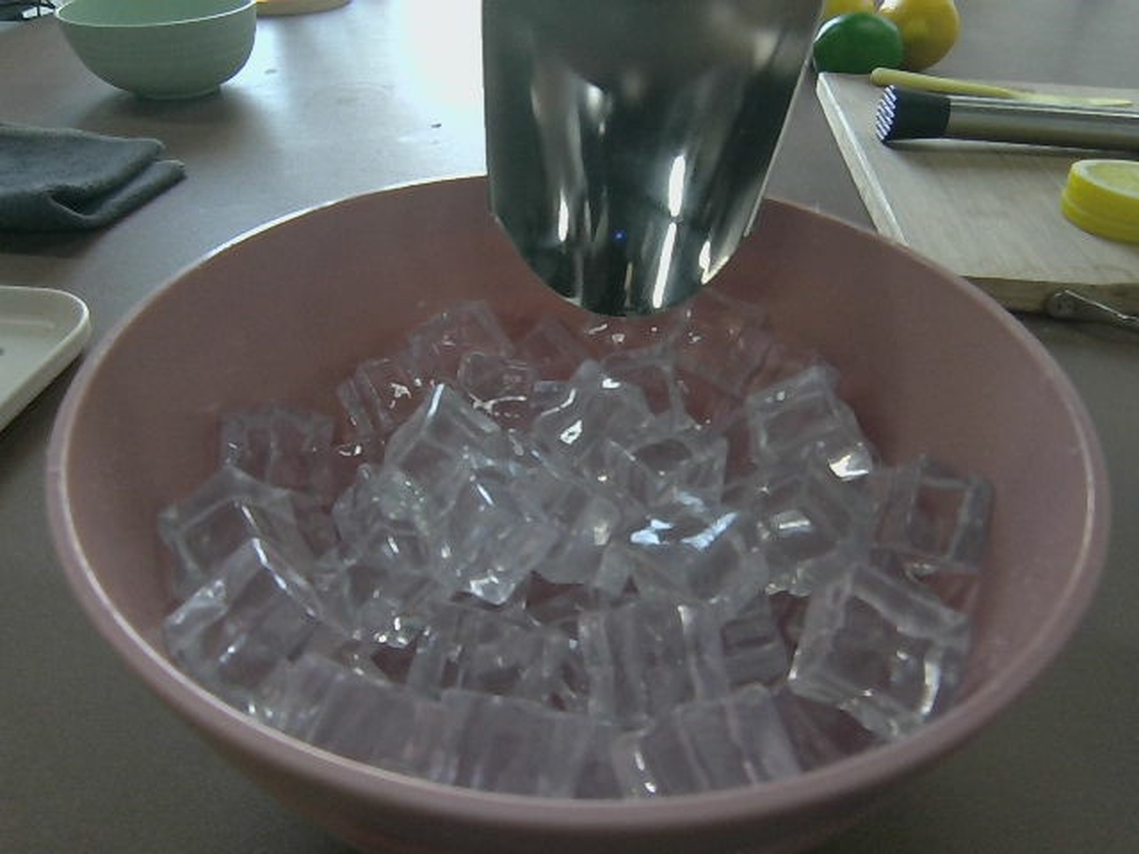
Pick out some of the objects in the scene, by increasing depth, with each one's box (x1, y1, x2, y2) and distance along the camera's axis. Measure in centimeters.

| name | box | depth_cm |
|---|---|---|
| clear ice cube | [612, 685, 801, 797] | 14.2 |
| clear ice cube | [434, 690, 594, 797] | 14.3 |
| clear ice cube | [162, 539, 322, 710] | 16.0 |
| pink bowl | [48, 178, 1109, 854] | 23.8 |
| clear ice cube | [408, 301, 513, 381] | 25.5 |
| white tray | [0, 286, 91, 431] | 34.9 |
| yellow lemon slice | [1061, 160, 1139, 242] | 40.8 |
| wooden cutting board | [817, 75, 1139, 313] | 43.0 |
| dark gray cloth | [0, 123, 185, 231] | 44.6 |
| light green bowl | [55, 0, 256, 98] | 55.6 |
| green lime | [813, 12, 904, 75] | 62.6 |

